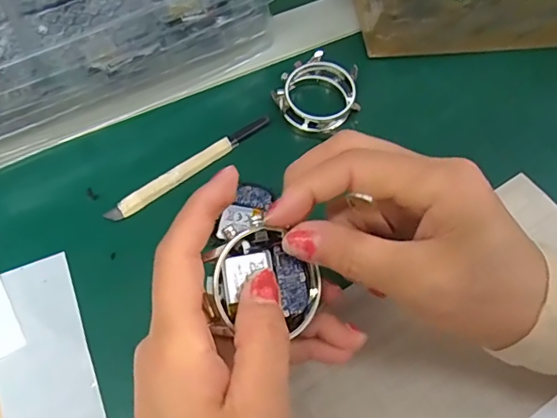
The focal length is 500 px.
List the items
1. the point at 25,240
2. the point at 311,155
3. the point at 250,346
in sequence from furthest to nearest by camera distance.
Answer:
the point at 25,240
the point at 311,155
the point at 250,346

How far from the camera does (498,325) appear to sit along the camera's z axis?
177 mm

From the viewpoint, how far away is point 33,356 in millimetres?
250

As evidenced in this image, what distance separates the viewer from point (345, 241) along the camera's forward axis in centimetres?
18.4

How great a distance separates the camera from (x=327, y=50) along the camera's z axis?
35.2 cm

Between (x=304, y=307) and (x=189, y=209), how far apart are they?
0.061m

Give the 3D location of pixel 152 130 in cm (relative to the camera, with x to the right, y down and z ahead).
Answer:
(-8.9, -5.5, 35.2)

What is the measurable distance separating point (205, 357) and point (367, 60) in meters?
0.253

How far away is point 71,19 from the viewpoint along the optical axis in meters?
0.308

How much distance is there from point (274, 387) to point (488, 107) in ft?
0.883

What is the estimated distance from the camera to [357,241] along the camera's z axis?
183 millimetres

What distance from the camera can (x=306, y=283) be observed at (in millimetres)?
201

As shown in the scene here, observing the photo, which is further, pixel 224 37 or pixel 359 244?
pixel 224 37

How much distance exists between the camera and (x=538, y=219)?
29.3 centimetres

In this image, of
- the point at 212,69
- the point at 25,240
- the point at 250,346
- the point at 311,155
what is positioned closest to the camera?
the point at 250,346

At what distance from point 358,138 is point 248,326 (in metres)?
0.088

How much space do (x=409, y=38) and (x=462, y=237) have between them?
201 mm

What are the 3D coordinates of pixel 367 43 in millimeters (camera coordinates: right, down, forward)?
(62, -114, 342)

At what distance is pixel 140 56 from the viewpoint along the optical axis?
0.319 meters

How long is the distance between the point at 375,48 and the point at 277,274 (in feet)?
0.684

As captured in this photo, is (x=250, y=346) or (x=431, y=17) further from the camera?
(x=431, y=17)

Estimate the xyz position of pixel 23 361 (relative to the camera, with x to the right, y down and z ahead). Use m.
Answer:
(-0.127, 0.076, 0.249)

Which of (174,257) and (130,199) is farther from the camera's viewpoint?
(130,199)
